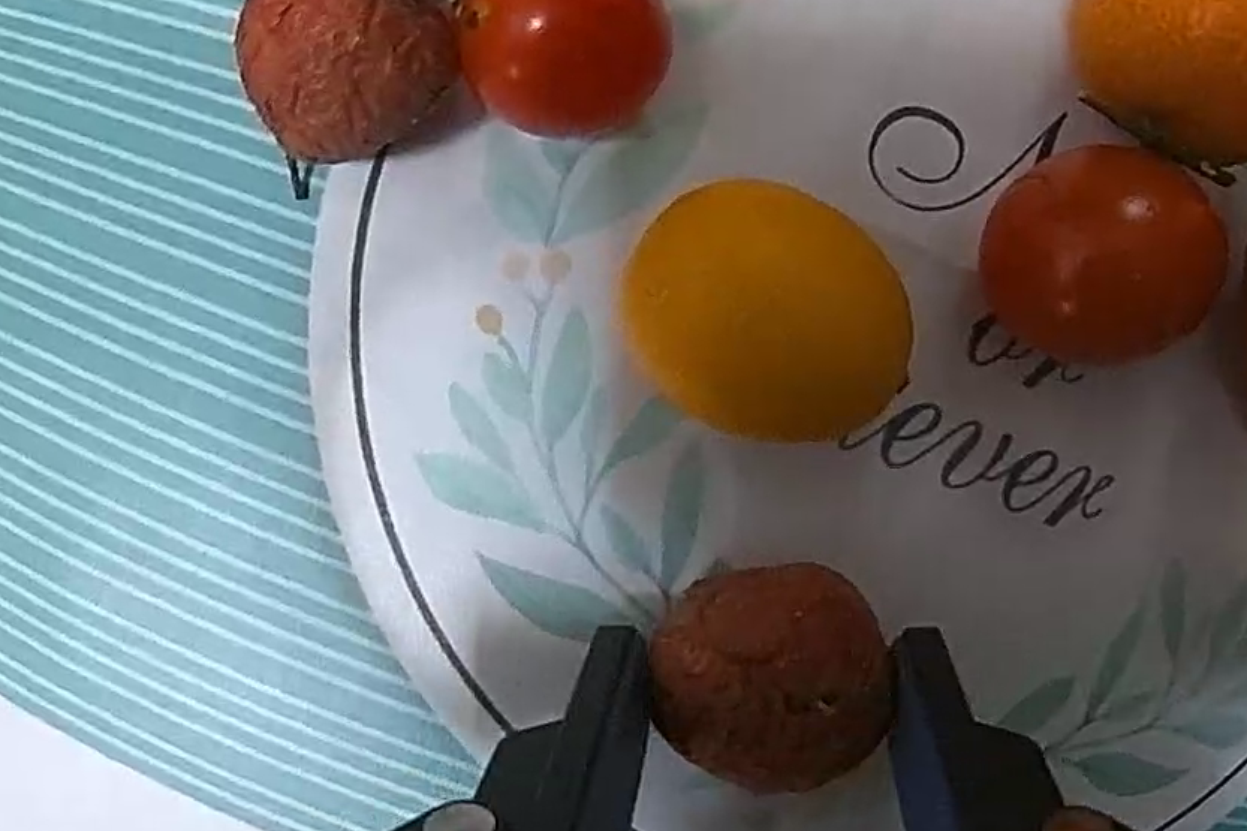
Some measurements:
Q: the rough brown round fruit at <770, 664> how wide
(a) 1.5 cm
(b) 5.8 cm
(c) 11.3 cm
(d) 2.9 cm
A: (d)
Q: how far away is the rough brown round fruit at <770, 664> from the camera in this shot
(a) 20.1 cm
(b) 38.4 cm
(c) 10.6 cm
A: (c)
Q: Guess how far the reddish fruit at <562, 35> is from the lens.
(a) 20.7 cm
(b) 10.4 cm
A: (b)
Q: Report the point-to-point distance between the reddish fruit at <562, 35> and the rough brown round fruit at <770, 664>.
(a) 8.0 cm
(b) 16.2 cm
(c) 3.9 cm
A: (a)
